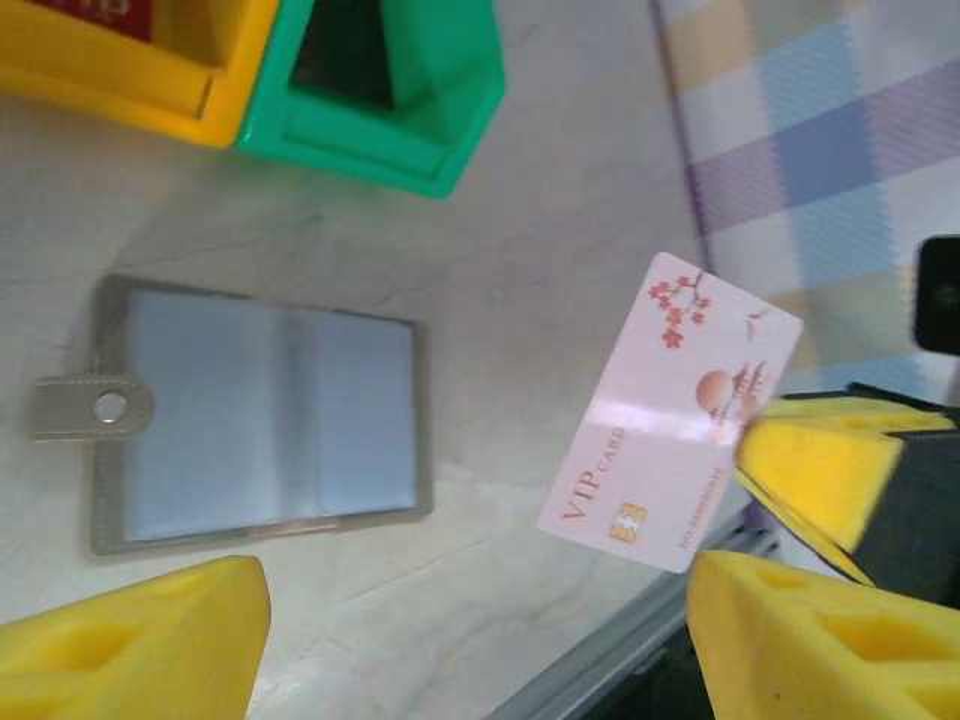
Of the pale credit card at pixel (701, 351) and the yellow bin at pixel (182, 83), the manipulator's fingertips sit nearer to the pale credit card.
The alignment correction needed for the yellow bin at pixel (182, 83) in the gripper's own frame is 10.7 cm to the left and 7.0 cm up.
